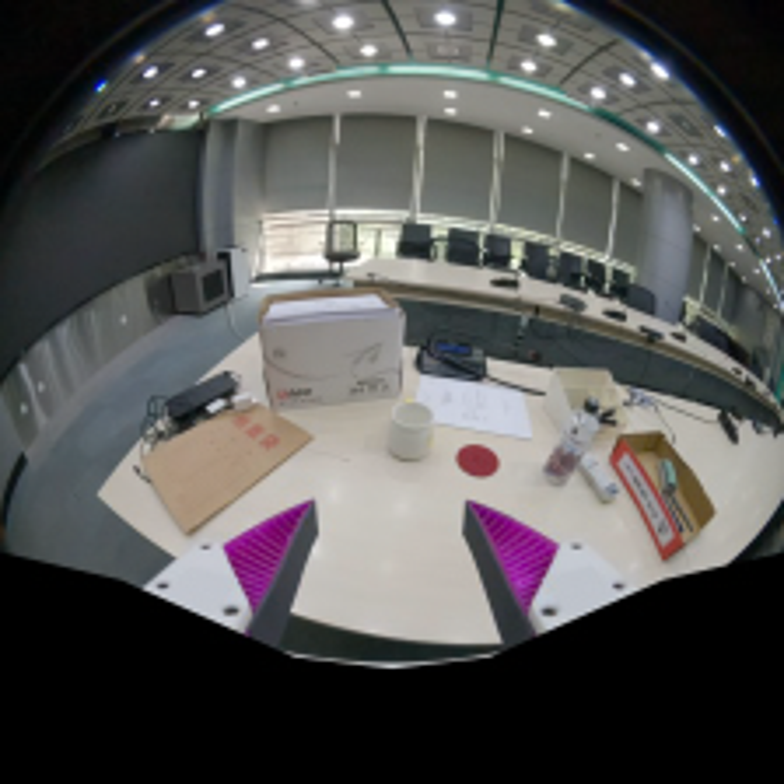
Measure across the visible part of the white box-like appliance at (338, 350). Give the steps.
Real span ≈ 30.2 cm
Edges: (264, 350), (400, 350)
Span in the image = 400 − 264 = 136 px
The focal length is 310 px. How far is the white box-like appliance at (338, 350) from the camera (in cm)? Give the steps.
Depth = focal length × real span / span in the image = 310 × 30.2 / 136 = 68.8 cm
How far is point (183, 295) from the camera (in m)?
3.16
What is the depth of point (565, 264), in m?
4.38
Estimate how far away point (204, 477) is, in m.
0.49
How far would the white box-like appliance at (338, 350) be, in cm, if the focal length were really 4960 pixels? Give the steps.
Depth = focal length × real span / span in the image = 4960 × 30.2 / 136 = 1101.4 cm
